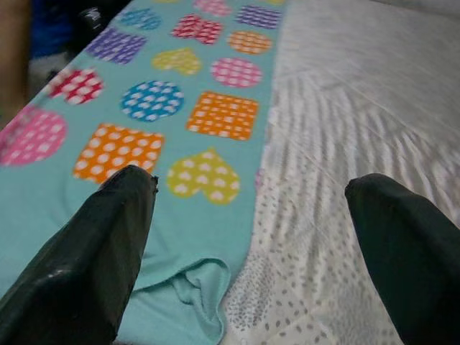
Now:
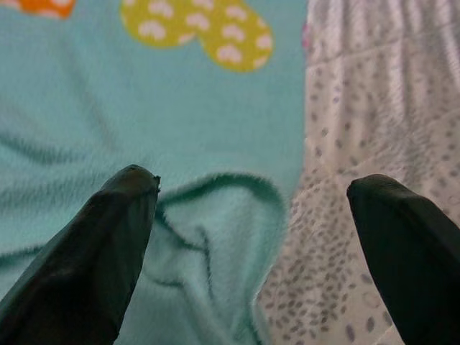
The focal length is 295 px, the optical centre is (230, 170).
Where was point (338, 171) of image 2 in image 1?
[270, 251]
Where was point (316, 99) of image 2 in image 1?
[262, 213]
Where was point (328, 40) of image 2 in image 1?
[272, 176]
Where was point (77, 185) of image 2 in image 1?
[153, 265]
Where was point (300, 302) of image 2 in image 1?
[244, 313]
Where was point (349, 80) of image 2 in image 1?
[282, 198]
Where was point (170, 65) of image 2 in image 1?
[189, 205]
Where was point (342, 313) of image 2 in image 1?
[264, 317]
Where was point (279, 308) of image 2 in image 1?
[234, 315]
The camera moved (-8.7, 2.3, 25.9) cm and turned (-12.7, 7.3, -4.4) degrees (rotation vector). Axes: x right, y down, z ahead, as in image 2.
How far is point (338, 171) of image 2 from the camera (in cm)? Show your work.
Match in image 1: (270, 251)
Lens distortion: small
Without the rotation = (270, 251) rotated by (12.7, -7.3, 4.4) degrees = (228, 185)
Disparity in x = 228 − 338 = -110 px
Pixels from centre = 228 − 230 = -2 px
Depth = (focal length × move right − pixels from centre × move ahead) / disparity = (295 × (-8.7) − (-2) × 25.9) / (-110) = (-2566.5 − (-51.8)) / (-110) = -2514.7 / (-110) = 22.9 cm
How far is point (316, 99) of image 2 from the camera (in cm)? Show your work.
Match in image 1: (262, 213)
Lens distortion: small
Without the rotation = (262, 213) rotated by (12.7, -7.3, 4.4) degrees = (223, 148)
Disparity in x = 223 − 316 = -93 px
Pixels from centre = 223 − 230 = -7 px
Depth = (focal length × move right − pixels from centre × move ahead) / disparity = (295 × (-8.7) − (-7) × 25.9) / (-93) = (-2566.5 − (-181.3)) / (-93) = -2385.2 / (-93) = 25.6 cm
